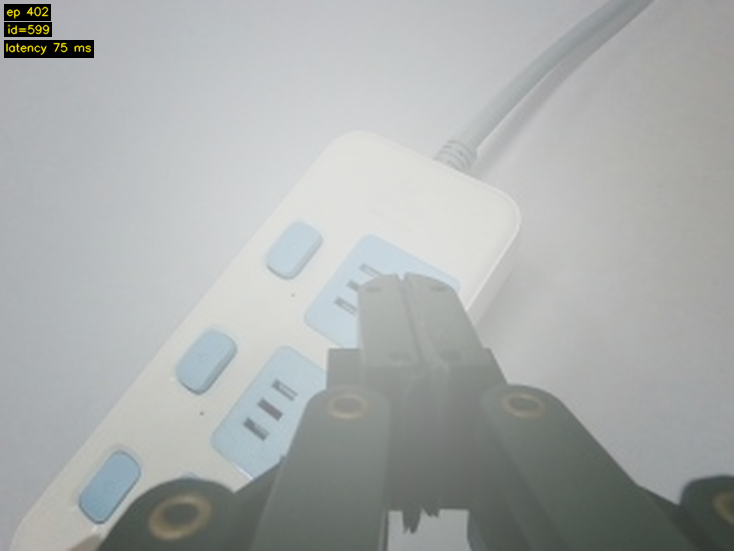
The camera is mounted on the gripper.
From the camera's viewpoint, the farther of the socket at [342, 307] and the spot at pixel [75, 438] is the spot at pixel [75, 438].
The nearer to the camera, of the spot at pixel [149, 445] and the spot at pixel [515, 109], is the spot at pixel [149, 445].
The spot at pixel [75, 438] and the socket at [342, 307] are 11.1 cm apart.
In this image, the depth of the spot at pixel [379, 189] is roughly 17.4 cm.
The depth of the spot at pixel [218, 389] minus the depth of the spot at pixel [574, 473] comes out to 9.4 cm.
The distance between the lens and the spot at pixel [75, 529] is 14.3 cm.
